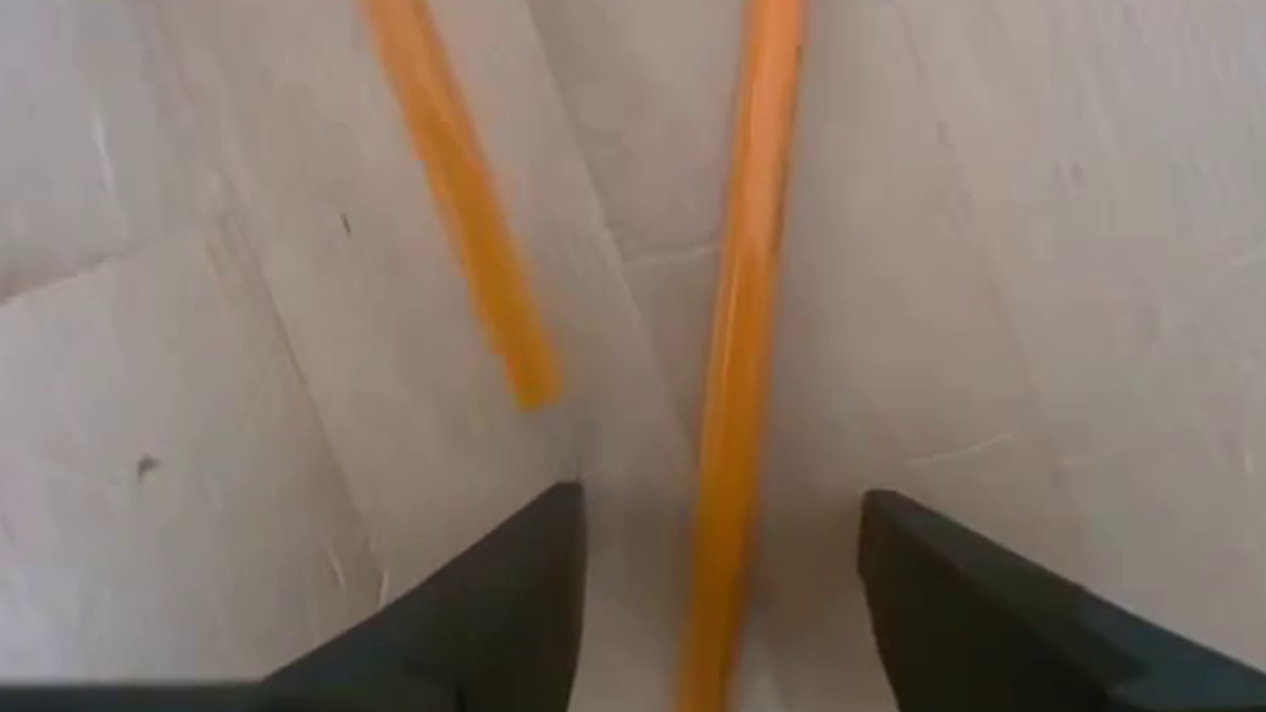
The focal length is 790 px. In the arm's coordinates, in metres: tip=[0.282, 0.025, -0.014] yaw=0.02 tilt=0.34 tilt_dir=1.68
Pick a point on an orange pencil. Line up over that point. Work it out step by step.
Orange pencil: pixel (776, 3)
Spot straight below the gripper: (733, 538)
Error right in the picture: about 0.005 m
Error up in the picture: about 0.070 m
Picture right, in the arm's axes = (cos(yaw), sin(yaw)) = (cos(0.02), sin(0.02)) = (1.000, 0.020)
Picture up, in the arm's axes = (-sin(yaw), cos(yaw)) = (-0.020, 1.000)
Move = error right * picture right + error up * picture up = 0.005 * (1.000, 0.020) + 0.070 * (-0.020, 1.000) = (0.004, 0.070) m
New position = tip + move = (0.282, 0.025) + (0.004, 0.070) = (0.286, 0.095) m
Length of the move = sqrt(0.004^2 + 0.070^2) = 0.070 m
Lined up to begin with (within 0.02 m)? 0.070 >= 0.02, so no
